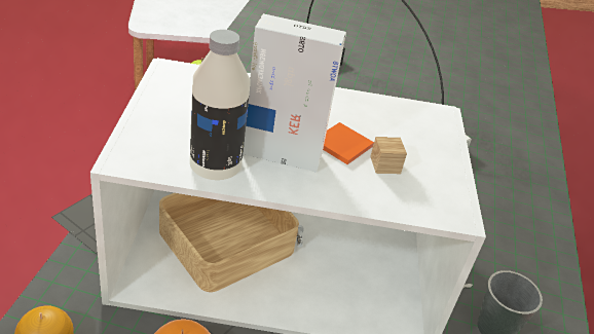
distance from point x=122, y=125 to the cup near x=513, y=296 is roughly 57.7cm
The cup near x=513, y=296 sits 88.9cm from the camera.
The depth at the box near x=291, y=90 is 68.3cm.
Of the pair point x=88, y=111 and the bottle near x=219, y=109, the one farther out is point x=88, y=111.
